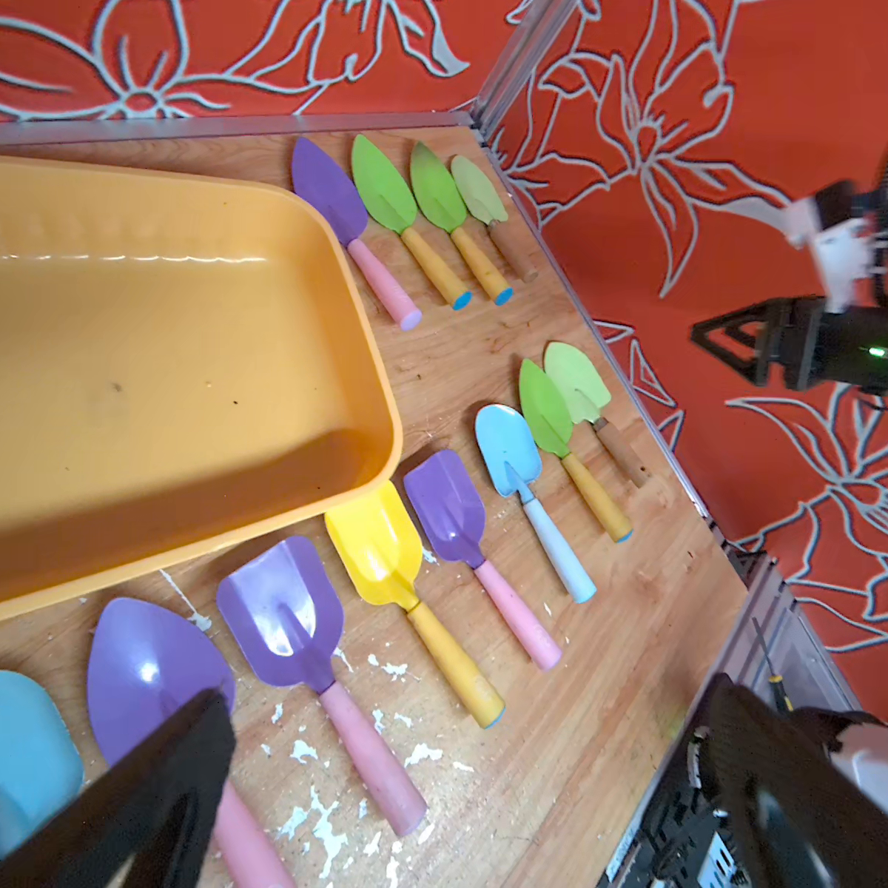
Operator: What is the remaining forward travel for the fingers to reach the shovel seen at (442, 491), in centimetres? Just the number.
Robot: 31.8
Operator: Operator check: the shovel seen at (442, 491) left or right of TCP?
Robot: left
